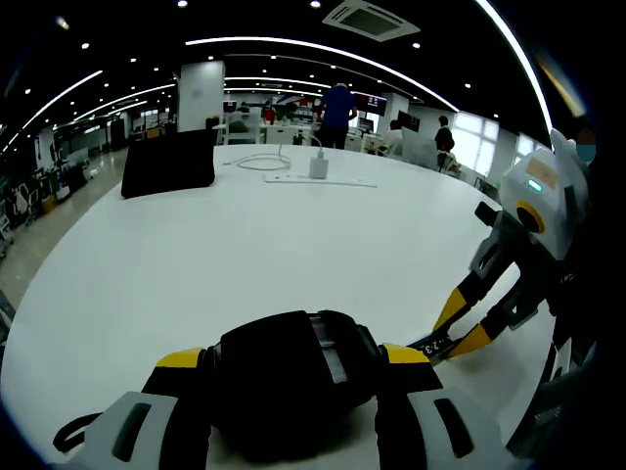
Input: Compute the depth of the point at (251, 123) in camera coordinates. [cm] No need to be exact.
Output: ~255 cm
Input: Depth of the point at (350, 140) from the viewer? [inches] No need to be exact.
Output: ~128 in
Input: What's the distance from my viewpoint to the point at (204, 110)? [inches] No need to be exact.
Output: ~161 in
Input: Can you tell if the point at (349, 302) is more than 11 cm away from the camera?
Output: yes
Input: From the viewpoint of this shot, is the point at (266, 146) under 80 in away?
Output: yes
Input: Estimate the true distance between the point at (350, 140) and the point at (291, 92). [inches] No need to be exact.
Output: ~136 in
